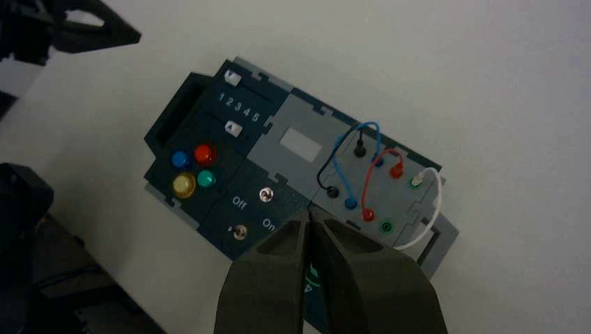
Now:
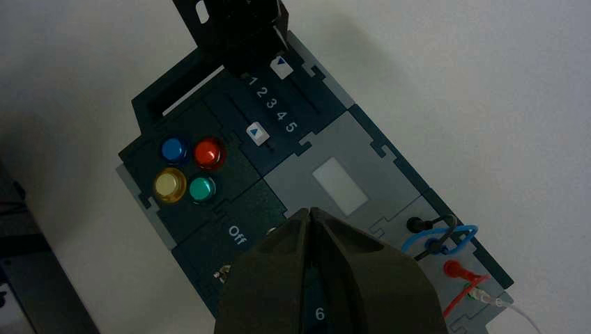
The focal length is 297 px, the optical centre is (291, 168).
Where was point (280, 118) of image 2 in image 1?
[246, 114]
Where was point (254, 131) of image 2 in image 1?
[230, 126]
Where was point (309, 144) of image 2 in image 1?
[271, 124]
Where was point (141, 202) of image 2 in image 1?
[167, 204]
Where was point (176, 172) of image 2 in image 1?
[185, 174]
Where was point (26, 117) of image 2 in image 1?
[72, 185]
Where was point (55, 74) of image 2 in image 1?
[86, 148]
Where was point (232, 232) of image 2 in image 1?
[235, 202]
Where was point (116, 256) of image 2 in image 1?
[161, 265]
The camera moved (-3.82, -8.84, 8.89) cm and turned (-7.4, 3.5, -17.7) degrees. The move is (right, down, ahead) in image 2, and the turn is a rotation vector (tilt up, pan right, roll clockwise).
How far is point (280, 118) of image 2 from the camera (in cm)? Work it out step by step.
Same point in image 1: (246, 114)
Lens distortion: small
With the camera's turn undone = (246, 114) rotated by (7.4, -3.5, 17.7) degrees = (251, 58)
Shift in y = 58 - 118 = -60 px
Pixels from centre = 58 - 168 = -110 px
Depth = (focal length * move down - pixels from centre * move ahead) / shift = (297 * (-8.84) - (-110) * 8.89) / (-60) = (-2625.48 - (-977.9)) / (-60) = -1647.58 / (-60) = 27.5 cm
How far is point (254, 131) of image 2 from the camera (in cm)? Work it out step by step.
Same point in image 1: (230, 126)
Lens distortion: small
With the camera's turn undone = (230, 126) rotated by (7.4, -3.5, 17.7) degrees = (231, 65)
Shift in y = 65 - 131 = -66 px
Pixels from centre = 65 - 168 = -103 px
Depth = (focal length * move down - pixels from centre * move ahead) / shift = (297 * (-8.84) - (-103) * 8.89) / (-66) = (-2625.48 - (-915.67)) / (-66) = -1709.81 / (-66) = 25.9 cm
